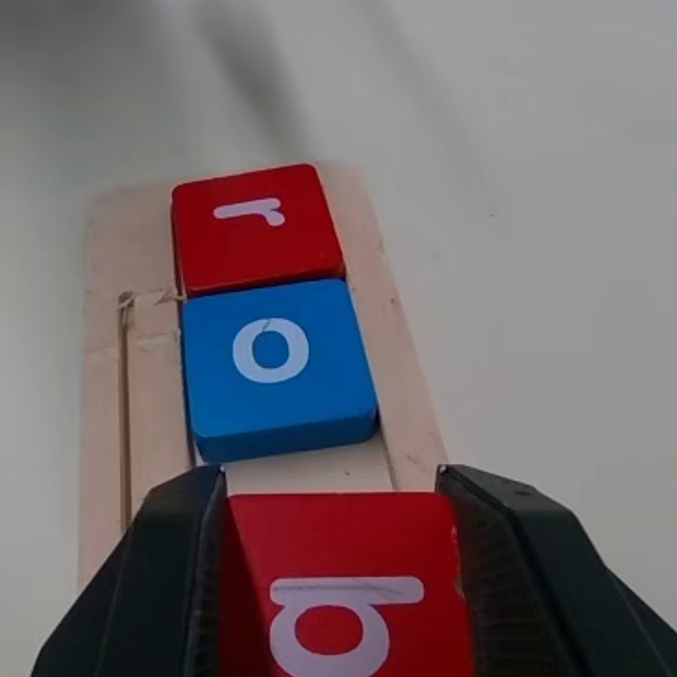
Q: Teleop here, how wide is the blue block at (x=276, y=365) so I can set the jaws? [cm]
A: 3.2
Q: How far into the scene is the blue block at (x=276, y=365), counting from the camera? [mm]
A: 132
